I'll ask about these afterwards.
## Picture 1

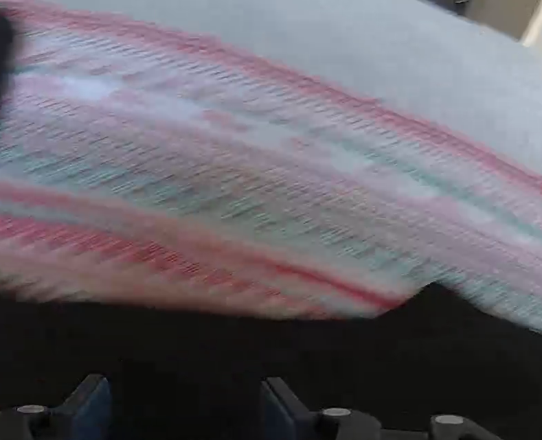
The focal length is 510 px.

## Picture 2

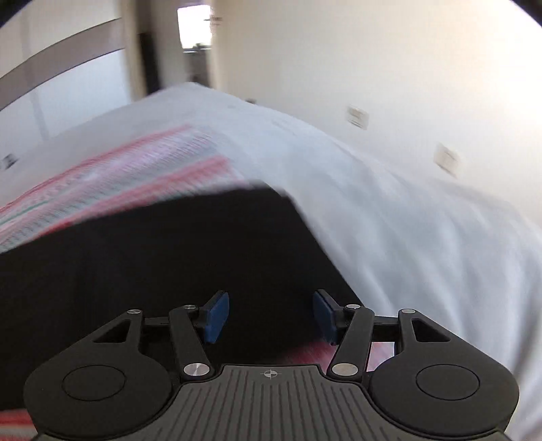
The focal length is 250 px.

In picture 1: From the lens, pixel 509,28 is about 2.11 m away.
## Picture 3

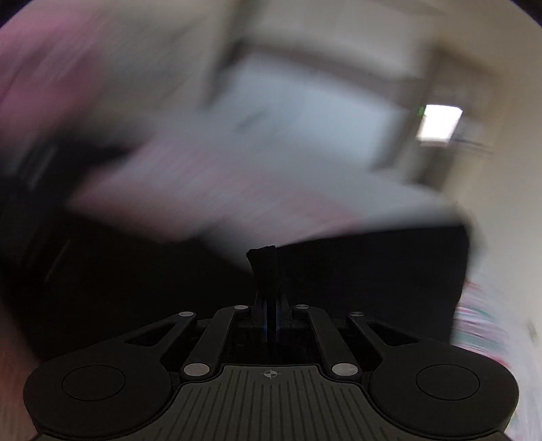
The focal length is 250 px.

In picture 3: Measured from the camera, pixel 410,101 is 1.66 m away.
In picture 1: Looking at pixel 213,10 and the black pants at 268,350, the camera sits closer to the black pants at 268,350.
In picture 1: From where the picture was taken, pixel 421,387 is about 0.23 m away.
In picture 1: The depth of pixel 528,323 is 0.34 m.
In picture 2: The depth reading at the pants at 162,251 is 0.23 m.
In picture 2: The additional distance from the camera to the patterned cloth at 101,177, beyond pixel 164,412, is 0.34 m.
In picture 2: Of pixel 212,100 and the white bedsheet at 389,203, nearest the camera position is the white bedsheet at 389,203.
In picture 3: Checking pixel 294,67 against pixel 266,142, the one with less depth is pixel 266,142.
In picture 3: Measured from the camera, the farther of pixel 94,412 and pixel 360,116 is pixel 360,116.
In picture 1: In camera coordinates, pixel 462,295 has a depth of 0.33 m.
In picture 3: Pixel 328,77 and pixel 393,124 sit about 0.68 m from each other.
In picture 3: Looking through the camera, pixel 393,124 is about 1.81 m away.
